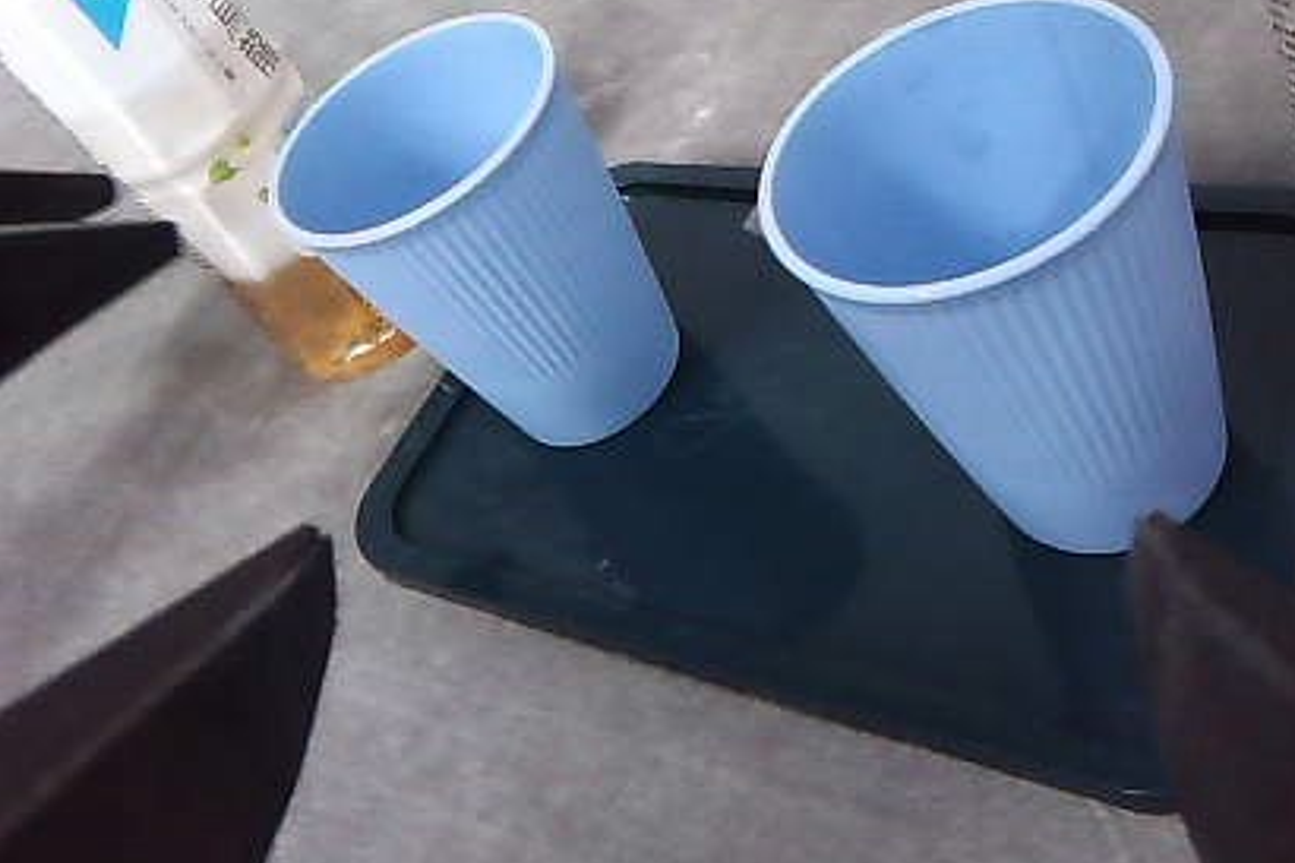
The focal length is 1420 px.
the blue cup at [974, 191]_width:
0.072m
the tray depth (from camera):
0.360m
the blue cup at [974, 191] real-world length:
0.117m
the blue cup at [974, 191] distance to camera:
0.323m
